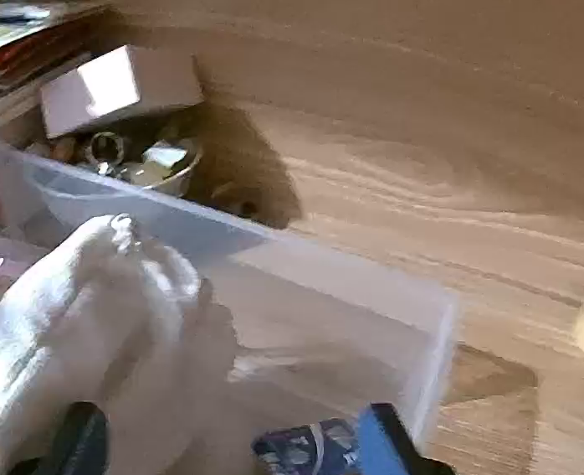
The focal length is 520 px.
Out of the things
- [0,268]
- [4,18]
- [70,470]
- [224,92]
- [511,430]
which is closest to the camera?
[70,470]

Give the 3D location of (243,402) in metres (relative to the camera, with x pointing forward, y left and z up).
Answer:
(0.229, 0.021, -0.076)

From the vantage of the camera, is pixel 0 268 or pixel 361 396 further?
pixel 361 396

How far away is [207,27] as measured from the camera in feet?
0.994

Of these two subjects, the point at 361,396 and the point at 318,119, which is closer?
the point at 361,396

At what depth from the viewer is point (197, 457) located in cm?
16.6

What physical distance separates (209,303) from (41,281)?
56mm

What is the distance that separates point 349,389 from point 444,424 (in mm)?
51

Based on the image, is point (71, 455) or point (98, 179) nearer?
point (71, 455)

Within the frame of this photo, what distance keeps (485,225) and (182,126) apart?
0.201m

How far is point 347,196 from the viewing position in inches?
13.19

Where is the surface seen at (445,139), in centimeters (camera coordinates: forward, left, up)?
(29.5, -9.1, 5.9)

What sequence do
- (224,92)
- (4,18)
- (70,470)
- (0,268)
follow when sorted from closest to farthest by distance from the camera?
(70,470) → (0,268) → (4,18) → (224,92)

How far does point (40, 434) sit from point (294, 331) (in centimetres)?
15.8

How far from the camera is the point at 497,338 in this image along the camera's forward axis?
0.932ft

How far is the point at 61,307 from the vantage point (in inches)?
4.56

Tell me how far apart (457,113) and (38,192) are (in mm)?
240

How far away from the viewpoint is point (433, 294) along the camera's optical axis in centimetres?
19.7

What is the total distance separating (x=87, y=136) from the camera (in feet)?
0.941

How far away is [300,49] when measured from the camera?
294 millimetres

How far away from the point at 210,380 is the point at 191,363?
13 millimetres

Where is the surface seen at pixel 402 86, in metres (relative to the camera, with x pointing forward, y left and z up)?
(0.287, -0.065, 0.087)

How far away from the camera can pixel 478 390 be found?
251mm
